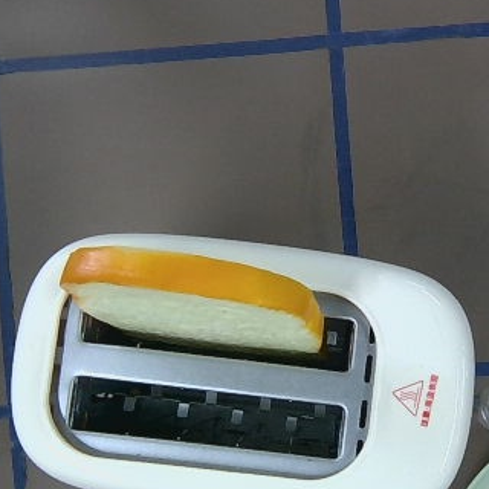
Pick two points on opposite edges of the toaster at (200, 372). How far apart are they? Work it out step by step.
Real size ≈ 21.8 cm
Opposite edges: (14, 350), (470, 405)
Size in pixels = √((470 − 14)² + (405 − 350)²) = 459 px
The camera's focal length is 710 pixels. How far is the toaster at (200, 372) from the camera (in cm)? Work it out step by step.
Depth = focal length × real size ÷ size in pixels = 710 × 21.8 ÷ 459 = 33.7 cm
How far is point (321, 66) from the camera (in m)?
0.498
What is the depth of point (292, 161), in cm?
49.9
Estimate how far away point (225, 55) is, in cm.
49.7
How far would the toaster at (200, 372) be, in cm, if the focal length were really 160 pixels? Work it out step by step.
Depth = focal length × real size ÷ size in pixels = 160 × 21.8 ÷ 459 = 7.6 cm
